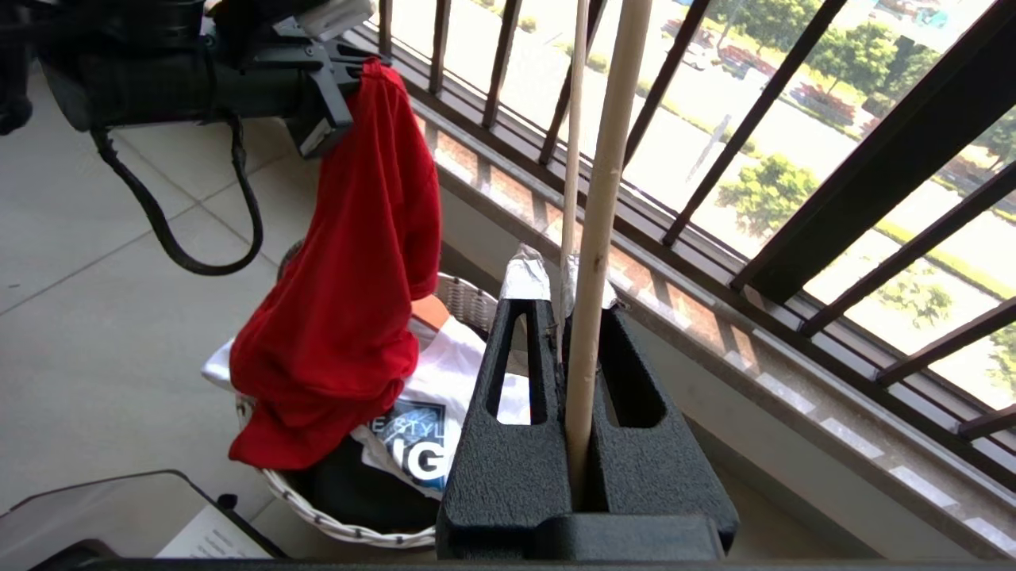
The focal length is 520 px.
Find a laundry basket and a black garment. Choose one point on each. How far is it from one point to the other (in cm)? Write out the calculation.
Laundry basket: pixel (471, 304), depth ≈ 73.4 cm
Black garment: pixel (351, 490), depth ≈ 56.5 cm
Difference in the image plane ≈ 23.2 cm
Depth difference = 73.4 − 56.5 = 16.9 cm
Total distance = √(difference in the image plane² + depth difference²) = √(23.2² + 16.9²) = 28.7 cm
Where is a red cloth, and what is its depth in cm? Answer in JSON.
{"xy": [322, 359], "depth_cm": 53.7}
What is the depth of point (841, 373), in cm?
78.2
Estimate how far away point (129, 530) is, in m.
0.56
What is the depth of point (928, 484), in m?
0.74
